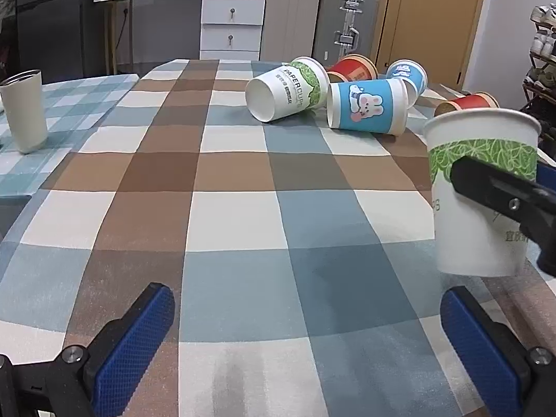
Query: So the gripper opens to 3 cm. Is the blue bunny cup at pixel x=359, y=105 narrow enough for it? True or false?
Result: false
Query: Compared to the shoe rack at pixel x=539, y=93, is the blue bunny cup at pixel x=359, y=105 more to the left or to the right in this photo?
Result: left
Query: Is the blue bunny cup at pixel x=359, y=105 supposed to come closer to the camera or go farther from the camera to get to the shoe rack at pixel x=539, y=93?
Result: farther
